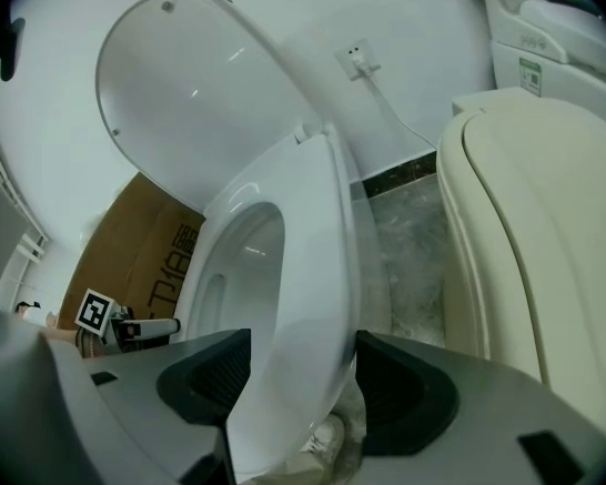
Tell me the distance between the camera and the point at (300,131). (Unit: centimeters) Reply in plain English. -> The distance between the lens and the point at (300,131) is 22.4 centimetres.
Tell me the distance between the camera and the point at (451,189). (Unit: centimeters) Reply in plain English. -> The distance between the lens and the point at (451,189) is 9.9 centimetres.
Tell me the distance between the camera and the point at (271,215). (Unit: centimeters) Reply in plain English. -> The distance between the lens and the point at (271,215) is 29.0 centimetres.
Tell me the distance between the camera and the point at (262,129). (Unit: centimeters) Reply in plain English. -> The distance between the lens and the point at (262,129) is 23.5 centimetres.
Tell me the distance between the camera and the point at (204,323). (Unit: centimeters) Reply in plain English. -> The distance between the lens and the point at (204,323) is 27.8 centimetres.
Tell me the distance between the camera and the point at (385,174). (Unit: centimeters) Reply in plain English. -> The distance between the lens and the point at (385,174) is 55.0 centimetres.
Quick sanity check: the point at (444,246) more than 71 centimetres out from the camera? -> no
